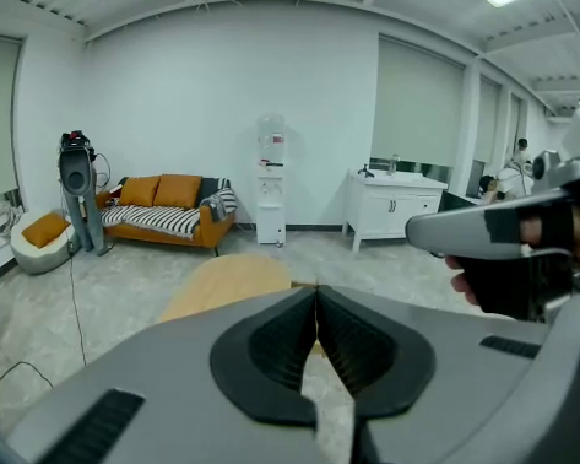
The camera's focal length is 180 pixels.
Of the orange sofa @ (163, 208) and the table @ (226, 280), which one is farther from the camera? I'd go with the orange sofa.
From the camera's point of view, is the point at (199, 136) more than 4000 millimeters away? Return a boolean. false
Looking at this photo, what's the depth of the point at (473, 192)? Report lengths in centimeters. The camera is 231.3 centimeters from the point at (473, 192).
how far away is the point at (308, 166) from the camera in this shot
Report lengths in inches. I'd estimate 76.5 inches.
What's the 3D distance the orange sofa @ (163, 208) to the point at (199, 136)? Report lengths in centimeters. Somewhere around 85.6 centimeters.
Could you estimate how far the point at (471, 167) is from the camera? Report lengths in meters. Roughly 1.928 meters.
